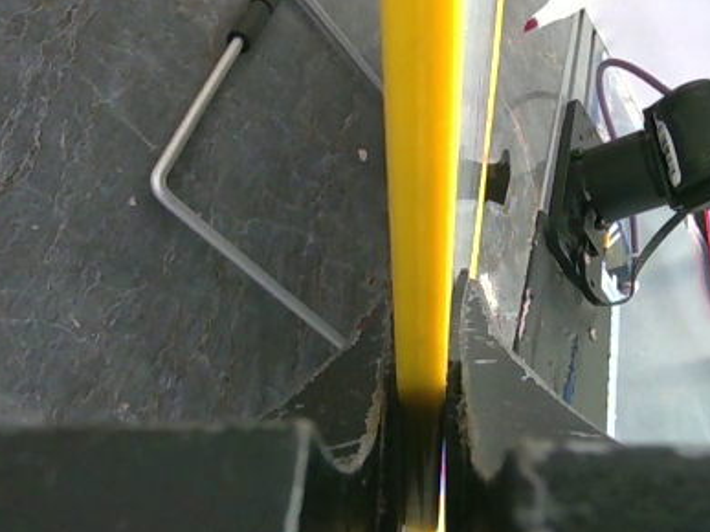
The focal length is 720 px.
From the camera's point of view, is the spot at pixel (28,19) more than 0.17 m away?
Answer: yes
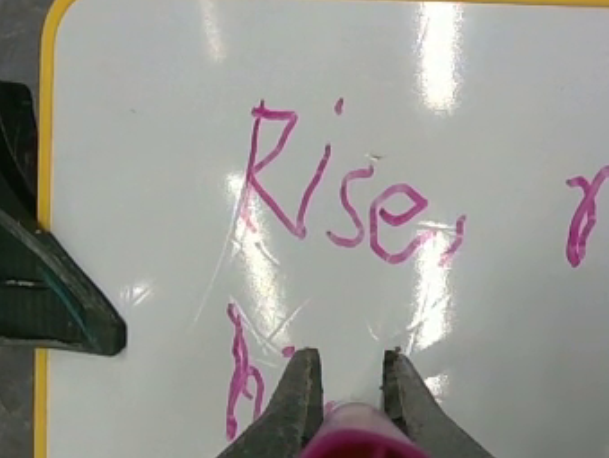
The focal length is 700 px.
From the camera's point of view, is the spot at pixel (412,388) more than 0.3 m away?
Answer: no
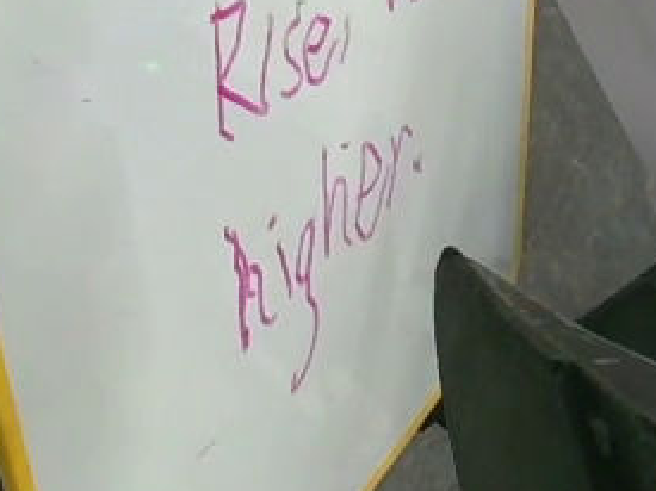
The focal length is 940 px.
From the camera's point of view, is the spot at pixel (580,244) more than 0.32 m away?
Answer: yes
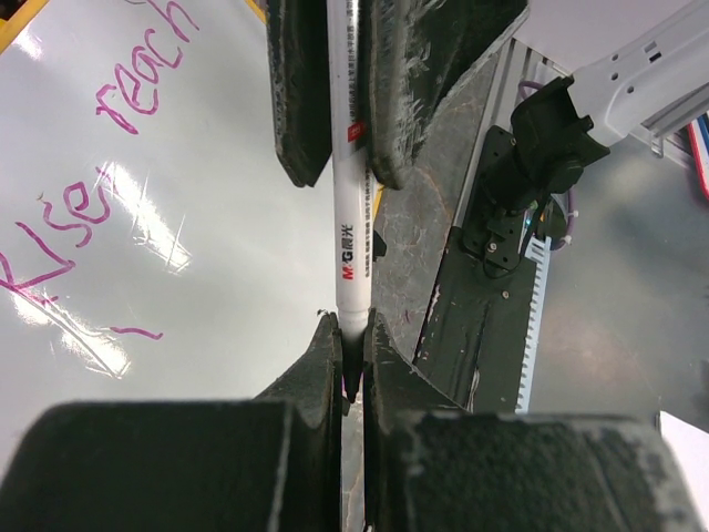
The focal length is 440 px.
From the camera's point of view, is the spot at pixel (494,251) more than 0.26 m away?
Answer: yes
